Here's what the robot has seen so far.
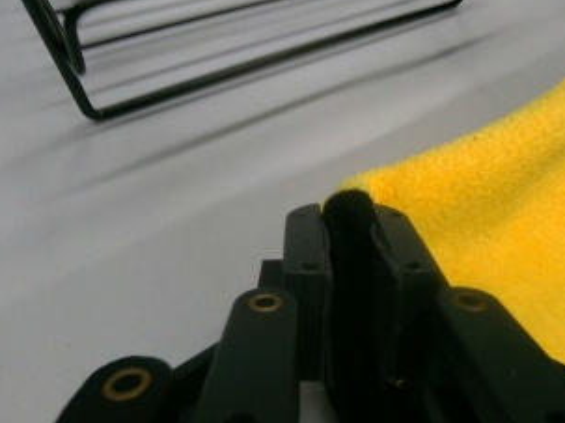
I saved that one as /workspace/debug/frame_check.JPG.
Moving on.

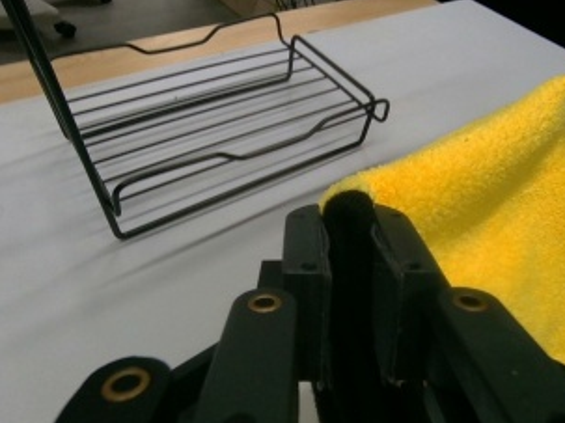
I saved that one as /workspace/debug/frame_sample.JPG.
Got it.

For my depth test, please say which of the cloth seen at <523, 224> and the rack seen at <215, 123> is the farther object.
rack
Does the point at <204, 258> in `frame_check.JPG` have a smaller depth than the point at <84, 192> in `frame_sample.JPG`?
yes
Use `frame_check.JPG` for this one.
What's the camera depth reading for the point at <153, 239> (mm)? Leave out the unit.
138
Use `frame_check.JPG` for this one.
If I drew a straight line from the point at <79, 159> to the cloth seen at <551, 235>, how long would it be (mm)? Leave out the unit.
167
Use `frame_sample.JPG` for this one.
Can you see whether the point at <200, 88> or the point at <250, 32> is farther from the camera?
point at <250, 32>
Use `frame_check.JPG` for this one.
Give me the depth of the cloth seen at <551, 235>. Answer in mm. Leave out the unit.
132
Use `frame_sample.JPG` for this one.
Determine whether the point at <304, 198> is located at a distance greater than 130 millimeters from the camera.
yes
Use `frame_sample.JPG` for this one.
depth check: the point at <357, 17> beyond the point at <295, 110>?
yes
